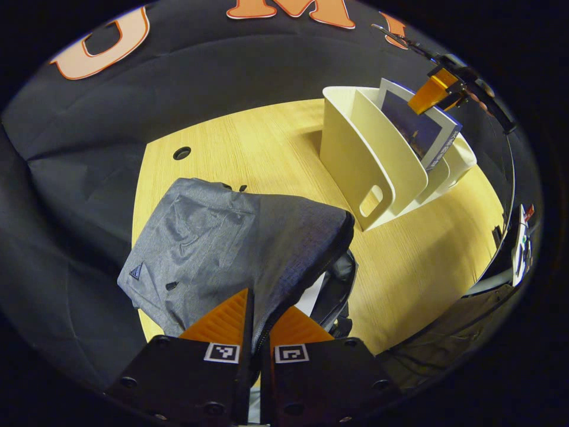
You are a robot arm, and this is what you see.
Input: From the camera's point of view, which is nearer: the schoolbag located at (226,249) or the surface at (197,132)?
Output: the schoolbag located at (226,249)
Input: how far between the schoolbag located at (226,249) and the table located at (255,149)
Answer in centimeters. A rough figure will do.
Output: 29 cm
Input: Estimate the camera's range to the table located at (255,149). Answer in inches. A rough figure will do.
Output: 17 in
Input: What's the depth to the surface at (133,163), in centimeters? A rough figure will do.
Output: 50 cm
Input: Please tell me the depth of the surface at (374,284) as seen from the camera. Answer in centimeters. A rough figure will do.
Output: 30 cm
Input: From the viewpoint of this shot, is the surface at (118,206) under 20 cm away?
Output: no
